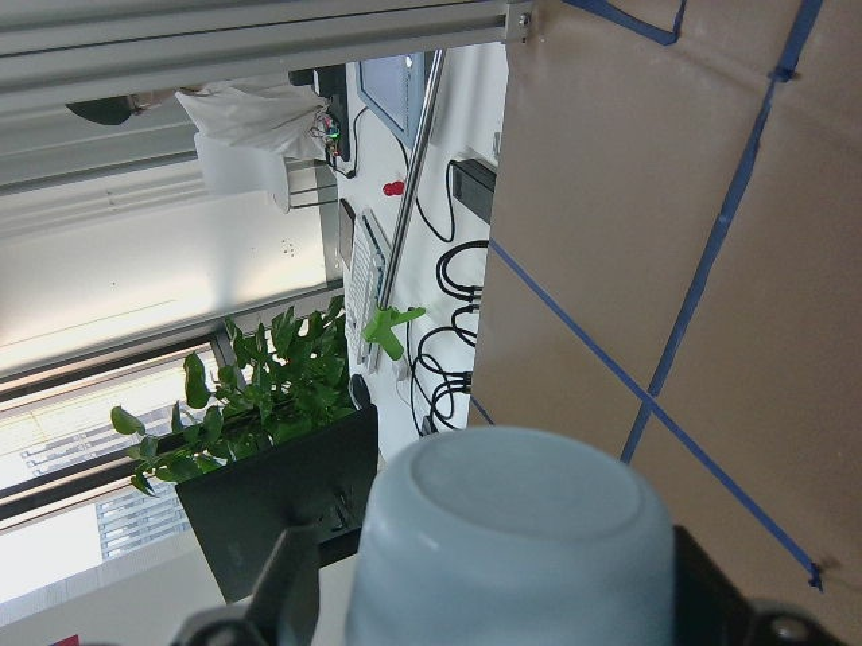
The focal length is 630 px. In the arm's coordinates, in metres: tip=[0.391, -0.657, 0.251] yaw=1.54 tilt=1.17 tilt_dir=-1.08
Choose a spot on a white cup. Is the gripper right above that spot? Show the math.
White cup: at (507, 534)
Going straight down, the gripper lands at: (479, 548)
Error right in the picture ≈ 0.012 m
Error up in the picture ≈ 0.020 m
Picture right, in the arm's axes = (cos(yaw), sin(yaw)) = (cos(1.54), sin(1.54)) = (0.031, 1.000)
Picture up, in the arm's axes = (-sin(yaw), cos(yaw)) = (-1.000, 0.031)
Move = error right × picture right + error up × picture up = 0.012 × (0.031, 1.000) + 0.020 × (-1.000, 0.031) = (-0.020, 0.013) m
Target = tip + move = (0.391, -0.657) + (-0.020, 0.013) = (0.371, -0.644) m
Distance to move = √((-0.020)² + 0.013²) = 0.024 m
Lined up (within 0.02 m)? 0.024 ≥ 0.02, so no
